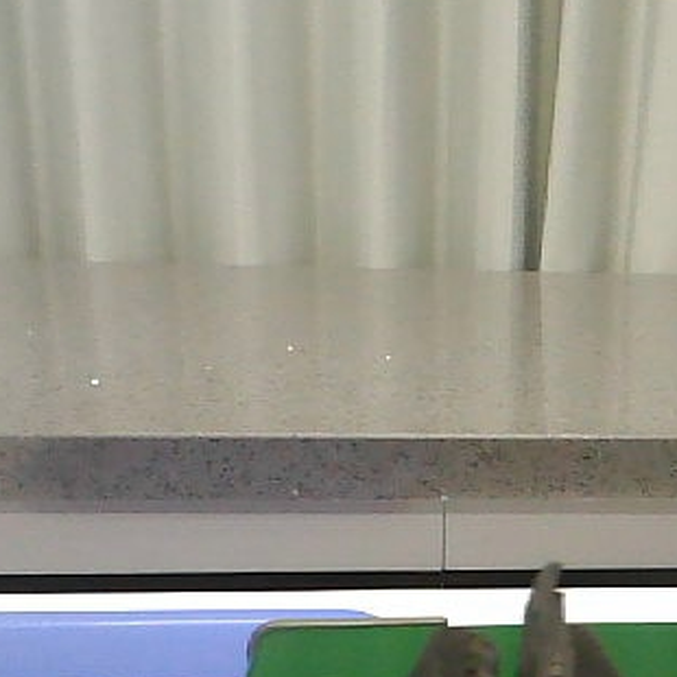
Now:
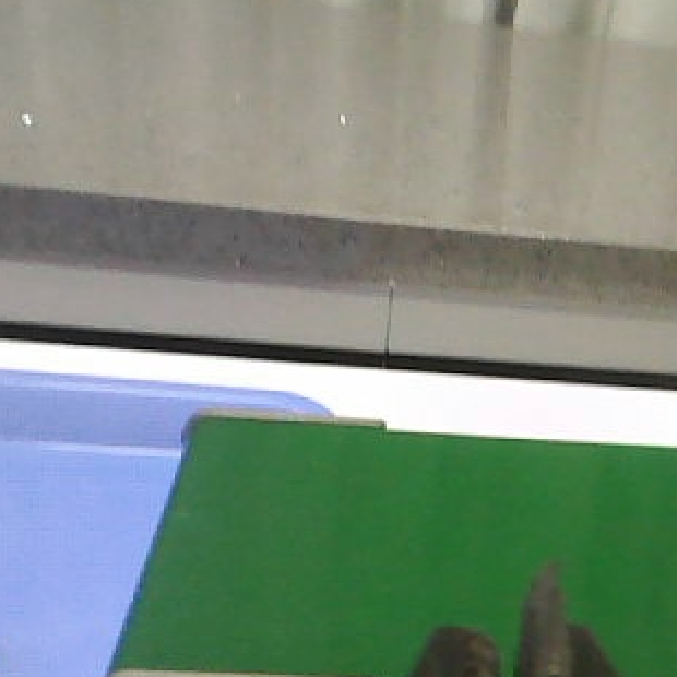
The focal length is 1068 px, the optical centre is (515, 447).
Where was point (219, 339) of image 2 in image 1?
[278, 569]
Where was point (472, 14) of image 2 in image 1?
[501, 264]
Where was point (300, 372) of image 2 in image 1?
[359, 596]
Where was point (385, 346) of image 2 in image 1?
[442, 564]
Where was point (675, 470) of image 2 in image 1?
out of view
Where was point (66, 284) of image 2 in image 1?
[130, 528]
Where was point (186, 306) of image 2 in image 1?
[246, 539]
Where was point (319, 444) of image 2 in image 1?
[384, 646]
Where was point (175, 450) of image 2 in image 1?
out of view
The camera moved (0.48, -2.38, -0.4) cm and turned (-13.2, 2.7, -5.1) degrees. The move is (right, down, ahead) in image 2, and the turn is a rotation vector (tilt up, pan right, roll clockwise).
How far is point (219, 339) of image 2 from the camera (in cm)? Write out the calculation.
In image 1: (278, 569)
Lens distortion: small
With the camera's turn undone = (278, 569) rotated by (13.2, -2.7, 5.1) degrees = (225, 298)
Parallax in y = 298 - 339 = -41 px
Pixels from centre = 298 - 447 = -149 px
Depth = (focal length * move down - pixels from centre * move ahead) / parallax = (1068 * (-2.38) - (-149) * (-0.4)) / (-41) = (-2541.84 - 59.6) / (-41) = -2601.44 / (-41) = 63.4 cm
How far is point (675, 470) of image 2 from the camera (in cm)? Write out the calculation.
In image 1: out of view, so can't triangulate
Depth by eye: about 44.4 cm
